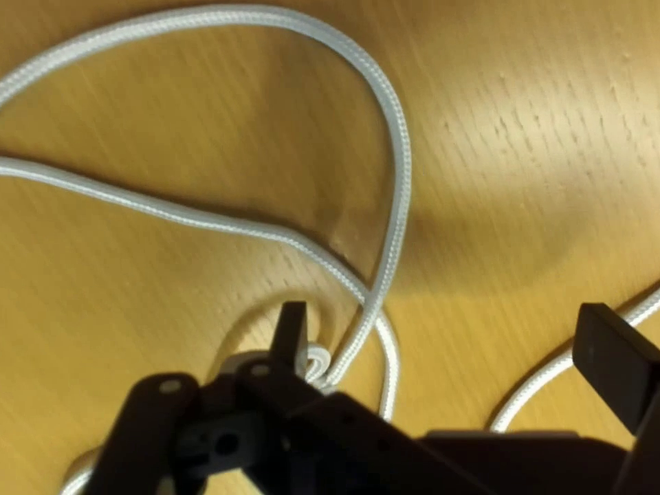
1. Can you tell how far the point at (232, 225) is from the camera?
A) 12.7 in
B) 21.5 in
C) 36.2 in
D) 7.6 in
D) 7.6 in
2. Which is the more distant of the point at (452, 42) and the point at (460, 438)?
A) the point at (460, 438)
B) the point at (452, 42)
B) the point at (452, 42)
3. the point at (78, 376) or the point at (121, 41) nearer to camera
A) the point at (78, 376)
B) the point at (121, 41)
B) the point at (121, 41)
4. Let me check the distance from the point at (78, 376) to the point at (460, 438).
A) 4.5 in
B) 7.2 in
B) 7.2 in
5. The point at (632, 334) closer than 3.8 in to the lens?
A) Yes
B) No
B) No
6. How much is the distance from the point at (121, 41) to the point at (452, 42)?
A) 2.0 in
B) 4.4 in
B) 4.4 in
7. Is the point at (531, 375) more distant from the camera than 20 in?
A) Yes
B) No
B) No
